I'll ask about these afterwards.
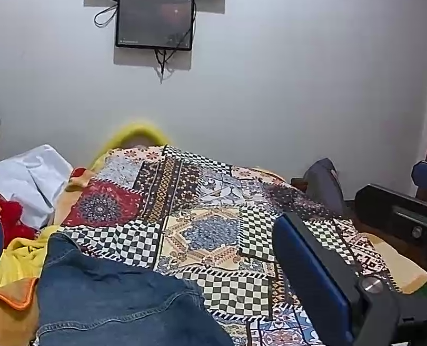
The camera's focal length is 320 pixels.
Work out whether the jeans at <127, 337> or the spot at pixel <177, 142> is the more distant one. spot at pixel <177, 142>
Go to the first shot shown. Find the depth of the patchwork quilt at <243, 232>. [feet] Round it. 2
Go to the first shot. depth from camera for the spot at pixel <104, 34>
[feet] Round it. 5
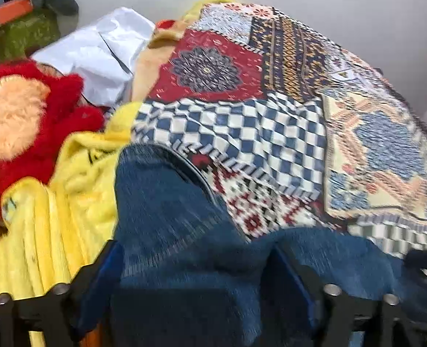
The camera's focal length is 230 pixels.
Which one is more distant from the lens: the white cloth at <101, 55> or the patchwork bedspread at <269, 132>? white cloth
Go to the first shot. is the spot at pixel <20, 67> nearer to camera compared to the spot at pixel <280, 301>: No.
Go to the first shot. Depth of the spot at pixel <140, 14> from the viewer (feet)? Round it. 5
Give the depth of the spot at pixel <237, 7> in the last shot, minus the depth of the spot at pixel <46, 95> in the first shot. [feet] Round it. -4
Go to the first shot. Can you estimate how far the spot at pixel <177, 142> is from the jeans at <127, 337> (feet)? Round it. 5
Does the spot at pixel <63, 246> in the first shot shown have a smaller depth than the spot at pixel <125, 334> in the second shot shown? No.
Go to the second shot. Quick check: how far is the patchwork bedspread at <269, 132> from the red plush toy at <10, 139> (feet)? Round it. 1
